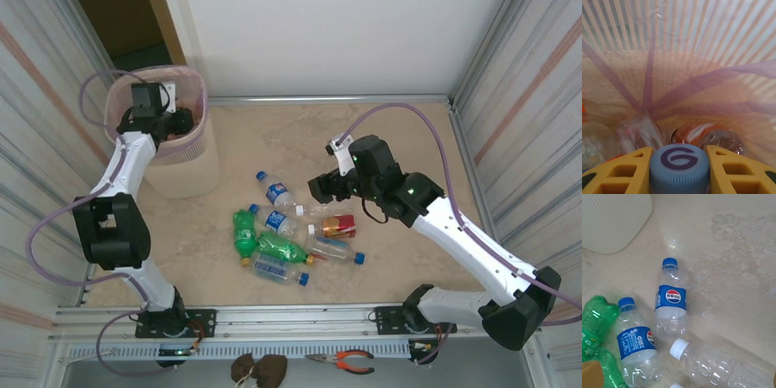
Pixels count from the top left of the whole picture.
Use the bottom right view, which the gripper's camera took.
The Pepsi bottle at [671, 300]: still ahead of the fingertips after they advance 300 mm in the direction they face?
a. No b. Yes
a.
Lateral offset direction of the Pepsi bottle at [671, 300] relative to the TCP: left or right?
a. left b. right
a.
